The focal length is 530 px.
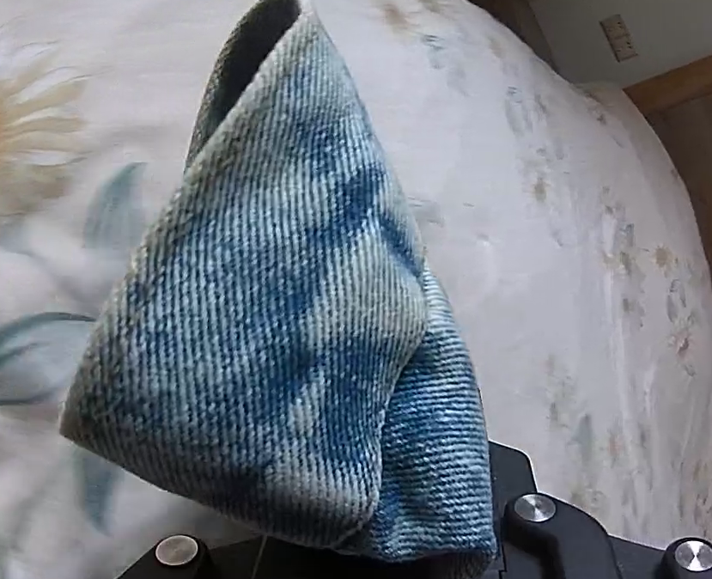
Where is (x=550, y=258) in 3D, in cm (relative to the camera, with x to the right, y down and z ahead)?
(23.9, -3.8, 62.0)

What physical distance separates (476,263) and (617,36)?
1.670 metres

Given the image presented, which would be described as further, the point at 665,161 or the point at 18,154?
the point at 665,161

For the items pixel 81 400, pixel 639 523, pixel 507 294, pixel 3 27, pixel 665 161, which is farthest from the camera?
pixel 665 161

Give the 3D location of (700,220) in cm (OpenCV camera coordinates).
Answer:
(115.4, -22.8, 150.2)

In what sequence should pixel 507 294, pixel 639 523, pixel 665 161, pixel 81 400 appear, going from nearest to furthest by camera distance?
pixel 81 400 < pixel 507 294 < pixel 639 523 < pixel 665 161

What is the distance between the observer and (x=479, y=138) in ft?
1.721

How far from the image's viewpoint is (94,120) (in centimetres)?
19.7

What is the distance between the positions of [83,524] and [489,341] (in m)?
0.347

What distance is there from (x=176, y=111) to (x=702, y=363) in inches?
54.48

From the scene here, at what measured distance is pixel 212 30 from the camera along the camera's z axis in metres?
0.260

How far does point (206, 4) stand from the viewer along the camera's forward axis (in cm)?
25.8

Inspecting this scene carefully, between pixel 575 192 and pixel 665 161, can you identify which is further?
pixel 665 161

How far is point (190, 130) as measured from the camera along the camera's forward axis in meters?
0.238

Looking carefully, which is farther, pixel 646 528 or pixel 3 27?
pixel 646 528

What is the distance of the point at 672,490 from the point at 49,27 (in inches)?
50.14

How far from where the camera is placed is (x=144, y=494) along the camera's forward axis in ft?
0.605

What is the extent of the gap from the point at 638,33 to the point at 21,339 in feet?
6.559

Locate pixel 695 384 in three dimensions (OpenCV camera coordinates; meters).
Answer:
(0.845, 0.253, 1.122)

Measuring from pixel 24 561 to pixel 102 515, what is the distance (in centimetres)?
3.9

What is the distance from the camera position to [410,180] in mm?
385

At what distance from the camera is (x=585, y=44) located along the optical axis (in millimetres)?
1667

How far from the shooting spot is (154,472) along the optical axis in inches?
2.02
